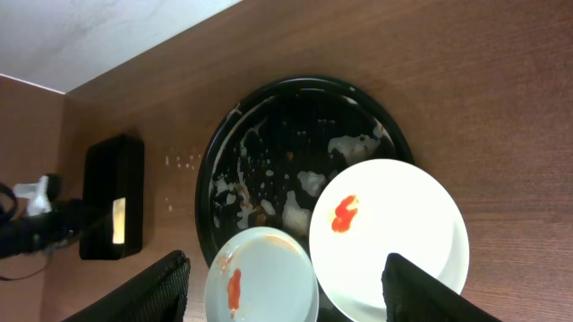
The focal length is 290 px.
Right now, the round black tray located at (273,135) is 38 cm from the gripper tips.
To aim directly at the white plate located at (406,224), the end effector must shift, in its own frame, down.
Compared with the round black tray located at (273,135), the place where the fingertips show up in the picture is lower.
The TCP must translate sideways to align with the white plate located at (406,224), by 14 cm right.
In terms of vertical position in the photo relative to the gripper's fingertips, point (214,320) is further down.
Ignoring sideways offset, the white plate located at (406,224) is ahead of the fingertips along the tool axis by 20 cm.
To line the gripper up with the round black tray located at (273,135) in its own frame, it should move 2 cm left and 9 cm down.
